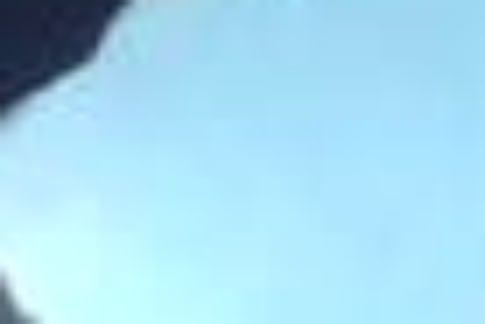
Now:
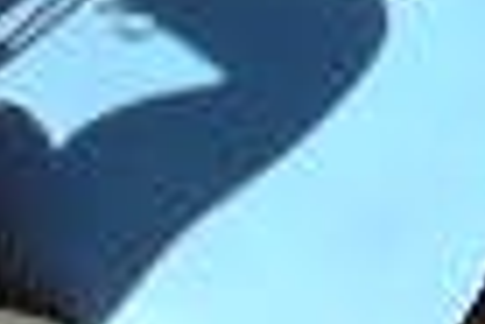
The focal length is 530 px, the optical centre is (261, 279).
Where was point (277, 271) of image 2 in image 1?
[481, 119]
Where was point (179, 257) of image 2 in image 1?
[236, 3]
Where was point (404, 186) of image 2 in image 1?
out of view
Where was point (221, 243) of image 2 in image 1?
out of view
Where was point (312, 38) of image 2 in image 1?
out of view
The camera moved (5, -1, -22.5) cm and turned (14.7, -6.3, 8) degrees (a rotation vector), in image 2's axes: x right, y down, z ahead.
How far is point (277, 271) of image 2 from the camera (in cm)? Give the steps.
Same point in image 1: (481, 119)
Lens distortion: too large to triangulate
Depth by eye ≈ 34.1 cm
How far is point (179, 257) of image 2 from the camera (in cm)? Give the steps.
Same point in image 1: (236, 3)
Lens distortion: too large to triangulate
Depth by eye ≈ 31.8 cm
